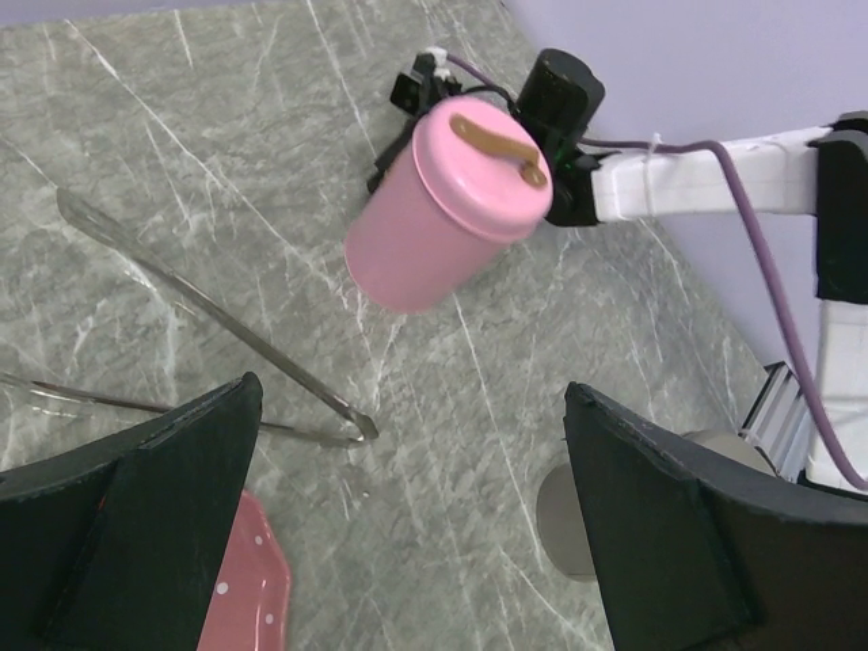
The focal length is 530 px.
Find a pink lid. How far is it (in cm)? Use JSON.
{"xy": [480, 189], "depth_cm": 34.3}
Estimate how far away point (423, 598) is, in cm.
39.5
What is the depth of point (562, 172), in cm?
51.5
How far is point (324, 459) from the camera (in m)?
0.397
